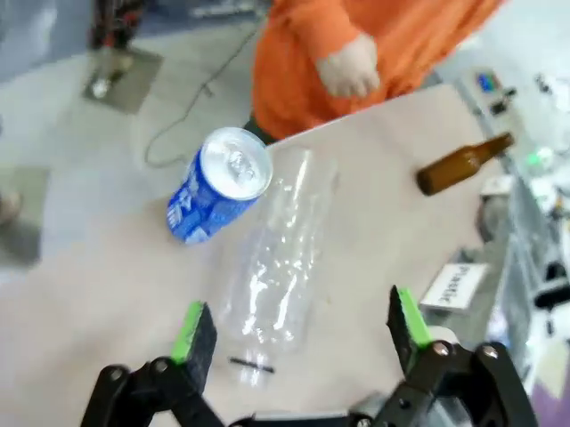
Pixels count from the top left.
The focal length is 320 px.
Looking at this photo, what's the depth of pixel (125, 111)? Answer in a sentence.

In camera coordinates, pixel (125, 111) has a depth of 117 cm.

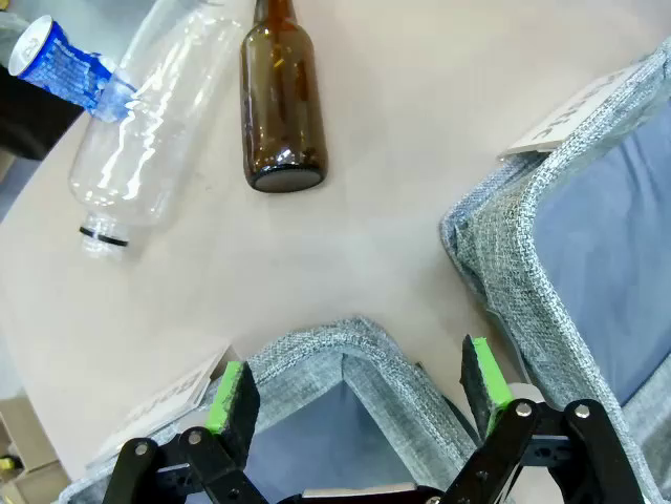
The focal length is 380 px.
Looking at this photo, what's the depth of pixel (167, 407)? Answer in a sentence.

In camera coordinates, pixel (167, 407) has a depth of 21 cm.

